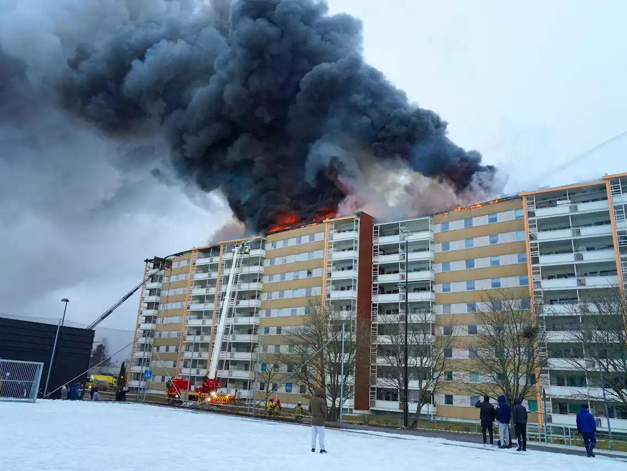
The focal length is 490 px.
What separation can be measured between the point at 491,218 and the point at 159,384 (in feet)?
185

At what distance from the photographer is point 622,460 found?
56.4 feet

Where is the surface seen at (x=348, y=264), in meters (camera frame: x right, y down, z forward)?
(4.56, 3.86, 64.06)

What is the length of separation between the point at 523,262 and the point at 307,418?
31.5m

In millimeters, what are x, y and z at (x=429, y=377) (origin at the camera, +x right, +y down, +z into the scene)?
(11199, 13727, 47301)

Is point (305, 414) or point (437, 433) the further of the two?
point (305, 414)

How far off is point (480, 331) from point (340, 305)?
20.0 metres

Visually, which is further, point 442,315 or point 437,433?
point 442,315

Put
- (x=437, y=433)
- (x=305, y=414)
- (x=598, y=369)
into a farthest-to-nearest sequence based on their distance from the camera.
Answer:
(x=305, y=414), (x=598, y=369), (x=437, y=433)

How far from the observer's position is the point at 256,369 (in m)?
37.1

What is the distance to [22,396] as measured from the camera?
3097 cm

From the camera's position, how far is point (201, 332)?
77.4m

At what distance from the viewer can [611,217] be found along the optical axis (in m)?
49.8

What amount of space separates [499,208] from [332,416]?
34.1m

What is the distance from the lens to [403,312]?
5559 cm

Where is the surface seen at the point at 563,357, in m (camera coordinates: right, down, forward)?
(21.00, 10.26, 41.42)

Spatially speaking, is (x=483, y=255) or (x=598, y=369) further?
(x=483, y=255)

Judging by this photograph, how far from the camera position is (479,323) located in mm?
47848

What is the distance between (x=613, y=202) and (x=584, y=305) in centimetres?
1781

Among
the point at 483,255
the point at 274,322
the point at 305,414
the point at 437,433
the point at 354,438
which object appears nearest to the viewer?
the point at 354,438

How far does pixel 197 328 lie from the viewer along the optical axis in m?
78.7

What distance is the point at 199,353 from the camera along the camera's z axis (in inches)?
2988

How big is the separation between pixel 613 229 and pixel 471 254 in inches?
564
